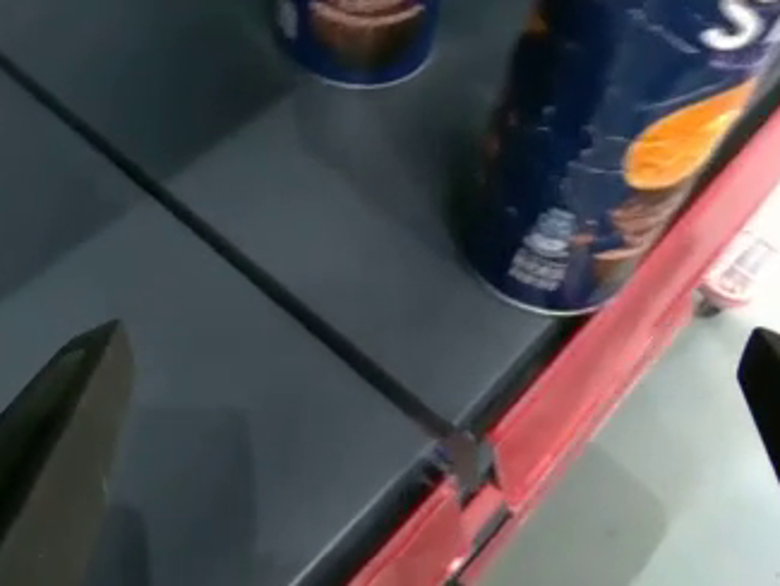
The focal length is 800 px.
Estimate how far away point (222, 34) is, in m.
0.317
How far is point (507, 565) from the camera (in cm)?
117.4
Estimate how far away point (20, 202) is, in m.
0.272
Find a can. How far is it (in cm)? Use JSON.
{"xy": [663, 15], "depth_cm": 17.7}
